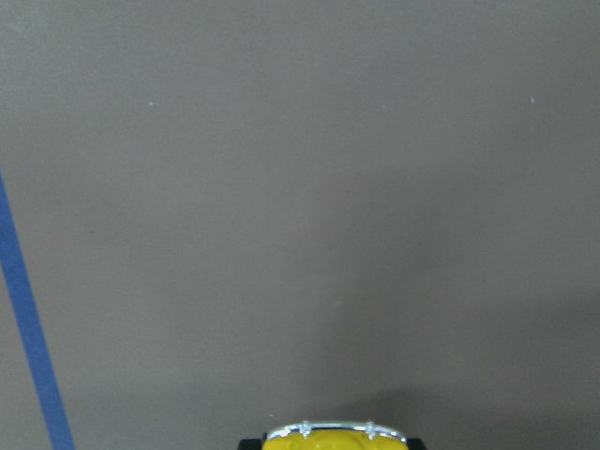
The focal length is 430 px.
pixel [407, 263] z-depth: 0.20 m
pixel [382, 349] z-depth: 0.21 m
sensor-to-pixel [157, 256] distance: 0.19 m
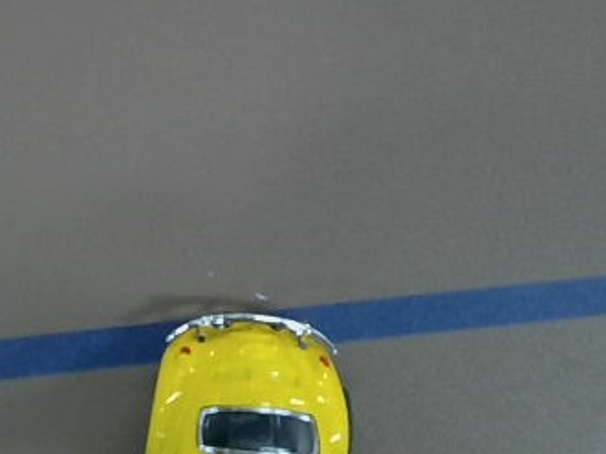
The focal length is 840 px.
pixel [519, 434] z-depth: 0.23 m
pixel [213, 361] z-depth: 0.18 m
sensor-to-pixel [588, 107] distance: 0.23 m
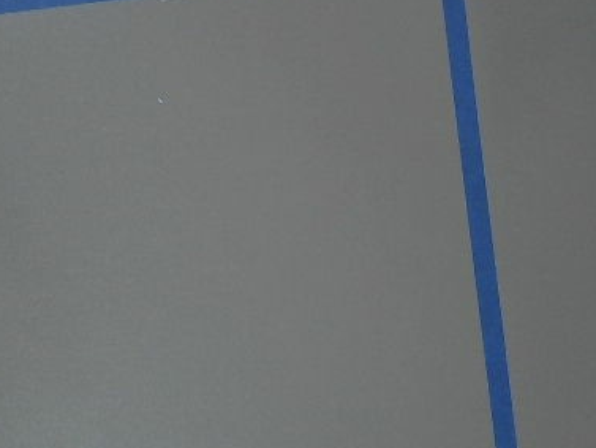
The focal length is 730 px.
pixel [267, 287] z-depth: 0.35 m
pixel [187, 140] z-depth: 0.34 m
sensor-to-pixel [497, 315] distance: 0.34 m
